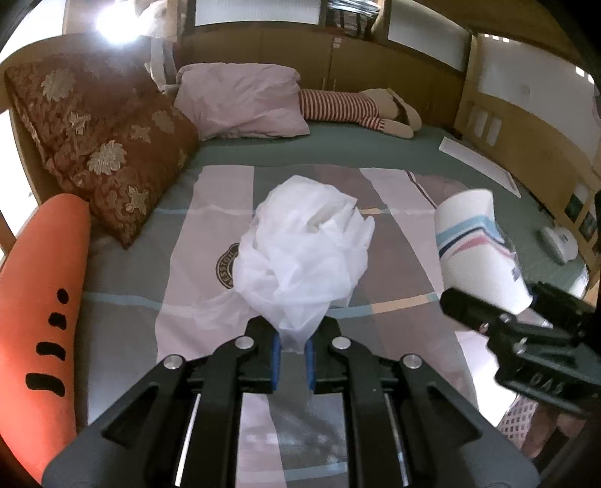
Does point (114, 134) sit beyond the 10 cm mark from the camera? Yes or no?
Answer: Yes.
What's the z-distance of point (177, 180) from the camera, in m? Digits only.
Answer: 0.480
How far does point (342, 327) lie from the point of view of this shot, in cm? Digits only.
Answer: 26.5
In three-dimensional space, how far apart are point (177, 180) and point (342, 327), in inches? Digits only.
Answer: 18.3
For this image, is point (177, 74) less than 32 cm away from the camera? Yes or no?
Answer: No.
